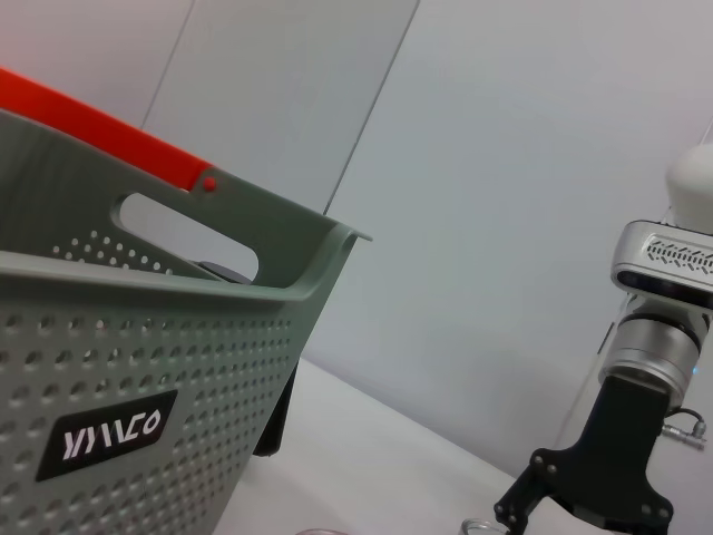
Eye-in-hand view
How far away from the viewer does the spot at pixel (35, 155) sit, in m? 0.431 m or so.
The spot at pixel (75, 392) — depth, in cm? I'd estimate 19.4 cm.
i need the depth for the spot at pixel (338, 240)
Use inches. Somewhere near 12.1 in.
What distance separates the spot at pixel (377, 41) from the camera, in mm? The spot at pixel (377, 41) sits about 879 mm away.
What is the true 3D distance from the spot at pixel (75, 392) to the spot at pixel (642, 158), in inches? Somewhere around 28.8 in.
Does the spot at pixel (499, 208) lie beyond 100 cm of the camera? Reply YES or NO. NO
